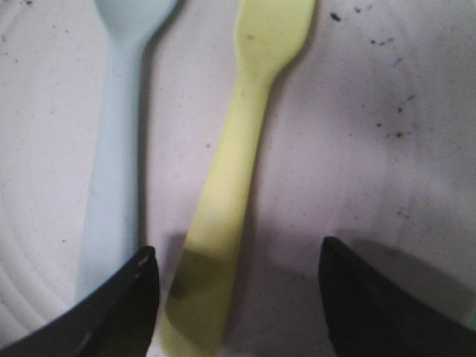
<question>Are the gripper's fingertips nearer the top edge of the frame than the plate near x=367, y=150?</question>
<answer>No.</answer>
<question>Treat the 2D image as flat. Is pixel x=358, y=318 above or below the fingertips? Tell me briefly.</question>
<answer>In the 2D image, pixel x=358, y=318 is below the fingertips.</answer>
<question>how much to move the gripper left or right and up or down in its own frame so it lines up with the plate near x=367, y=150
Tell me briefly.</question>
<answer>Go 40 mm right and 34 mm up.</answer>
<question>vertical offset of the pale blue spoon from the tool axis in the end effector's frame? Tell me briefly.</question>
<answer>74 mm up in the wrist view.</answer>
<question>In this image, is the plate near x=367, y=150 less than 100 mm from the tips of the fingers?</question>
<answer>yes</answer>
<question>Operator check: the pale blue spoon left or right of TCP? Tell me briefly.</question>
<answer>I'd say left.</answer>
